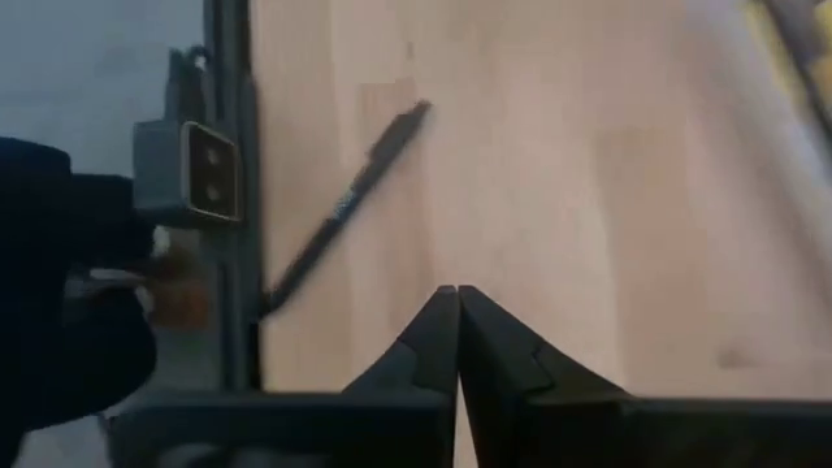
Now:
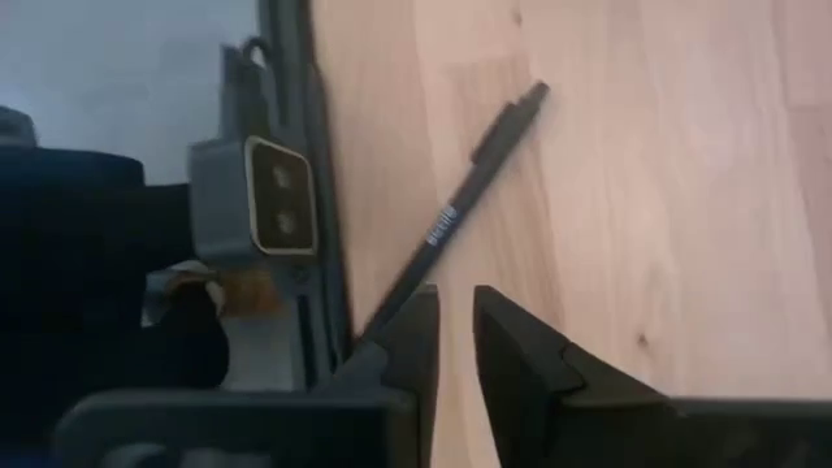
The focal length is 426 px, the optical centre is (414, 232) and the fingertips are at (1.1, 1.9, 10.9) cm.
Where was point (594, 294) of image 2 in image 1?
[453, 274]
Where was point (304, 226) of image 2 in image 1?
[229, 197]
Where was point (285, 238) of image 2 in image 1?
[212, 203]
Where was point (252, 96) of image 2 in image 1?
[193, 92]
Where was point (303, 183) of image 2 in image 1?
[230, 163]
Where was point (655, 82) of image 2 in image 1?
[505, 108]
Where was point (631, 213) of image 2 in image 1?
[483, 208]
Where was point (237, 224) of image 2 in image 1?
[172, 188]
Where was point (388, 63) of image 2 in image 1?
[309, 77]
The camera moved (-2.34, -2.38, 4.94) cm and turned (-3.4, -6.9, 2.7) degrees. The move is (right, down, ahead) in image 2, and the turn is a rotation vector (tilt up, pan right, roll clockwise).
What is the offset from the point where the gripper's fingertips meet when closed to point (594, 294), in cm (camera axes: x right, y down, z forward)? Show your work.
Same point in image 1: (453, 274)
Lens distortion: small
Corrected for the turn = (453, 274) rotated by (3.4, 6.9, -2.7) degrees = (507, 246)
Shift in x = 507 - 594 = -87 px
Pixels from centre = 507 - 414 = 93 px
Depth = (focal length × move right - pixels from centre × move ahead) / shift = (426 × (-2.34) - 93 × 4.94) / (-87) = (-996.84 - 459.42) / (-87) = -1456.26 / (-87) = 16.7 cm
Right of the camera = (x - centre x) × depth / focal length = (594 - 414) × 16.7 / 426 = 7.1 cm
Down from the camera = (y - centre y) × depth / focal length = (294 - 232) × 16.7 / 426 = 2.4 cm
Offset = (right, down, depth) - fingertips = (7.1, 2.4, 16.7) - (1.1, 1.9, 10.9) = (6.0, 0.5, 5.8) cm
Between the fingers? no
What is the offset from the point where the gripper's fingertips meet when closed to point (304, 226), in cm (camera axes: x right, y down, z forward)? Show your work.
Same point in image 1: (229, 197)
Lens distortion: small
Corrected for the turn = (229, 197) rotated by (3.4, 6.9, -2.7) degrees = (284, 181)
Shift in y = 181 - 226 = -45 px
Pixels from centre = 181 - 232 = -51 px
Depth = (focal length × move down - pixels from centre × move ahead) / shift = (426 × (-2.38) - (-51) × 4.94) / (-45) = (-1013.88 - (-251.94)) / (-45) = -761.94 / (-45) = 16.9 cm
Right of the camera = (x - centre x) × depth / focal length = (304 - 414) × 16.9 / 426 = -4.4 cm
Down from the camera = (y - centre y) × depth / focal length = (226 - 232) × 16.9 / 426 = -0.2 cm
Offset = (right, down, depth) - fingertips = (-4.4, -0.2, 16.9) - (1.1, 1.9, 10.9) = (-5.5, -2.1, 6.0) cm
Between the fingers? no
